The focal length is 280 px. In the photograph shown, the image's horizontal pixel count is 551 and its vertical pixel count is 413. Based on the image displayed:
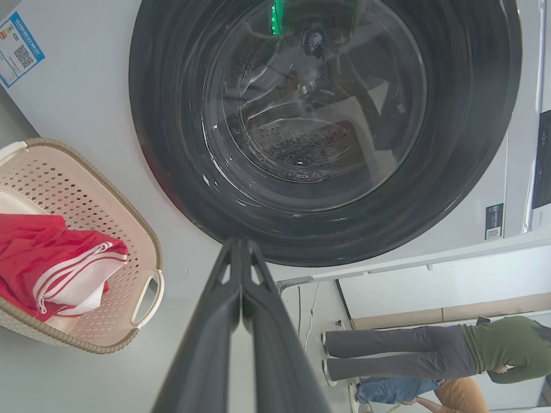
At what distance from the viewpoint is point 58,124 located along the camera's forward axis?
0.39 meters

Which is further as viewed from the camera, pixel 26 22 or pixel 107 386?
pixel 107 386

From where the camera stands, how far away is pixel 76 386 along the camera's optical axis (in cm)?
42.2

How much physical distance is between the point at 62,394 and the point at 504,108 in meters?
0.68

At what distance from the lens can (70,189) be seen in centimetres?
39.6

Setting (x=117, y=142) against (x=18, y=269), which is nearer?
(x=18, y=269)

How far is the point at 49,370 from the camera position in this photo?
0.39 meters

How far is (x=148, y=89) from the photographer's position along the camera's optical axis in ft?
1.08

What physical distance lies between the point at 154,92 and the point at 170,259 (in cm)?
33.6

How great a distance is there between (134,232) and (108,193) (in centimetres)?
8.1

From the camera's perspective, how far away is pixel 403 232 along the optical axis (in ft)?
1.25

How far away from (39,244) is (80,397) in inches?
11.89

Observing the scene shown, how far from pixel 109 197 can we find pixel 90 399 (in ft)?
1.13

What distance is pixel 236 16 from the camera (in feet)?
1.05

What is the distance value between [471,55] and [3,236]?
538 millimetres

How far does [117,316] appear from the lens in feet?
1.26

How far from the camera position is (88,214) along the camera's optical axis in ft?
1.41

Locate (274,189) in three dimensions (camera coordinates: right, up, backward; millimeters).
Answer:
(-1, 25, -436)

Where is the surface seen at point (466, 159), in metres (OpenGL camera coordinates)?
(0.207, 0.052, -0.325)

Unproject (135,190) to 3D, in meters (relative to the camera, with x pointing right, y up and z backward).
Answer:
(-0.235, 0.027, -0.455)
